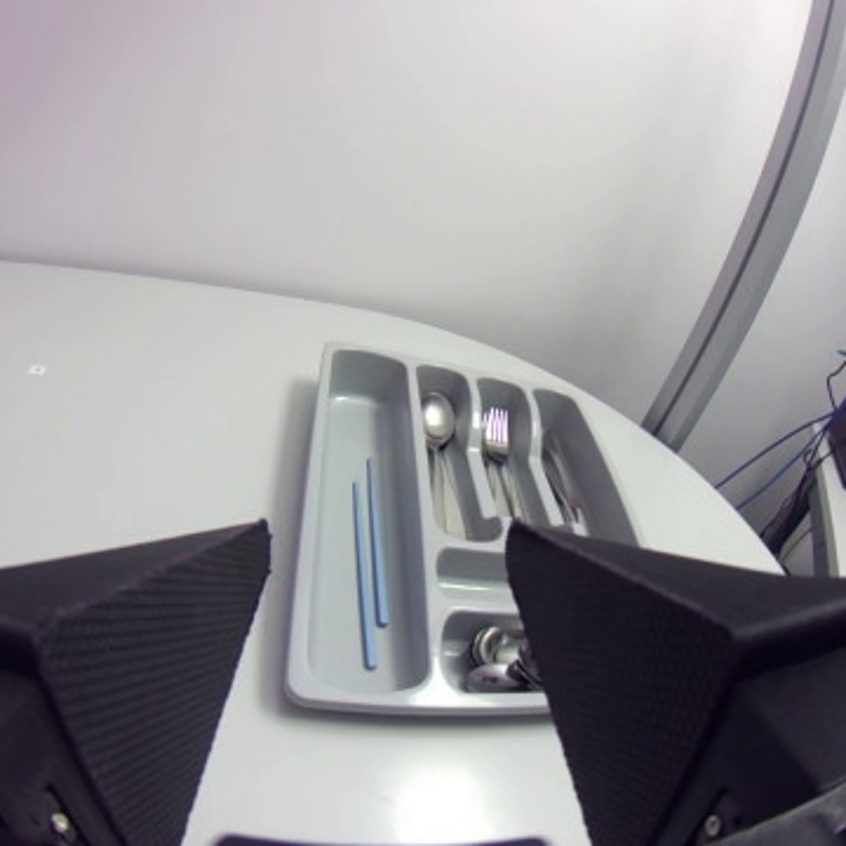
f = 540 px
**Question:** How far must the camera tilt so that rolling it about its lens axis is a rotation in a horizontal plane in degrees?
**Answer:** 57

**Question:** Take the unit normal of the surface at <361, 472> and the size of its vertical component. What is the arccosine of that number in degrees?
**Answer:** 3

